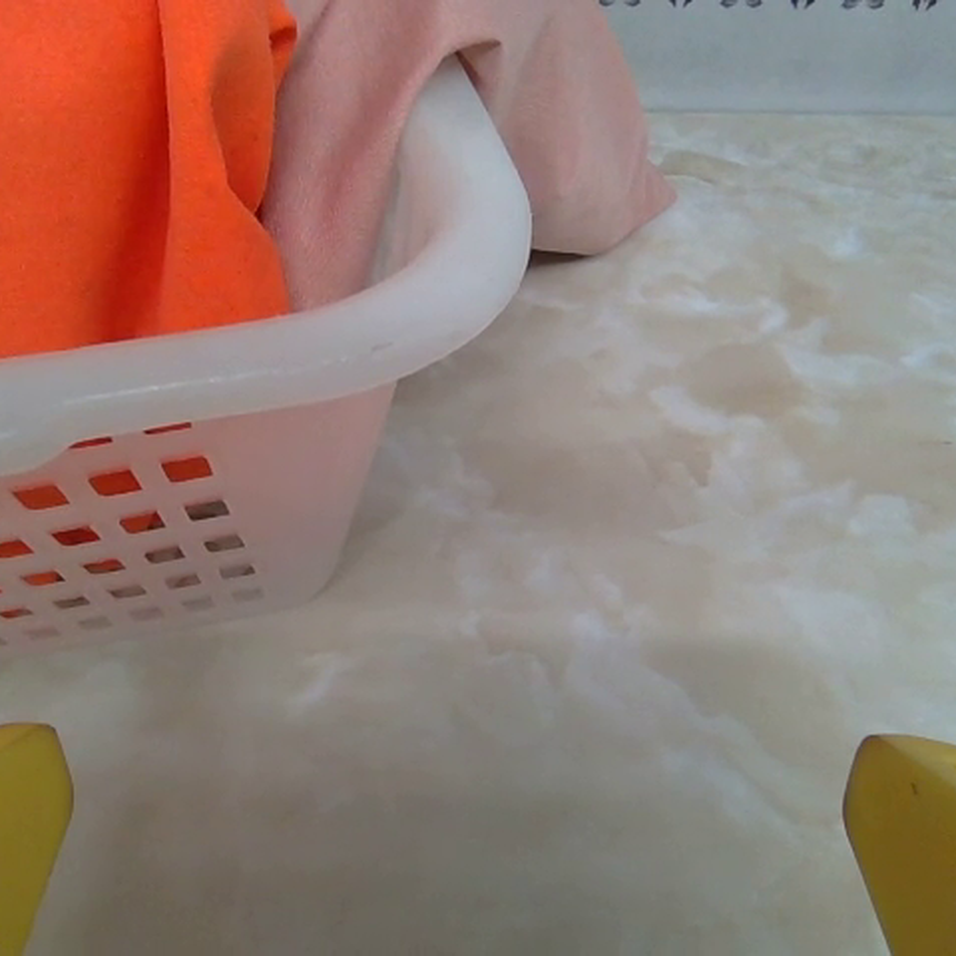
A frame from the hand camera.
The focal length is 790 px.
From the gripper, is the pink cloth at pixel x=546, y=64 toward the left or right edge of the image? Right
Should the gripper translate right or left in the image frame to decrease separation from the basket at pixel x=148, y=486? Left
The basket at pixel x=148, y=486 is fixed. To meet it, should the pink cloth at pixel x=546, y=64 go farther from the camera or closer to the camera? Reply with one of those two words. Closer
